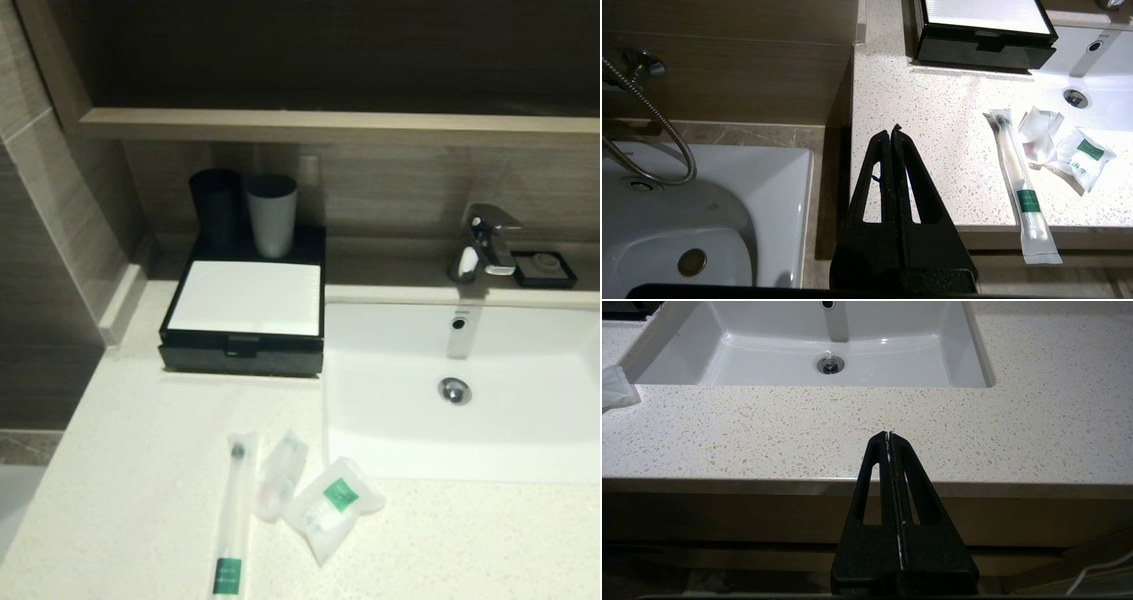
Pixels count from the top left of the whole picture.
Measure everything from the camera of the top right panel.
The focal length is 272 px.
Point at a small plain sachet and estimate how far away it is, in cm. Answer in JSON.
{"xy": [1039, 132], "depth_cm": 38.1}
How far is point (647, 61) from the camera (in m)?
0.457
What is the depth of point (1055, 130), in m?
0.378
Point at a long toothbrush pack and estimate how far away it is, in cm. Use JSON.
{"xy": [1020, 182], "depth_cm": 34.3}
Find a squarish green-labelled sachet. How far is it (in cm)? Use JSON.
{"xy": [1081, 158], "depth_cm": 36.0}
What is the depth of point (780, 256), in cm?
48.9
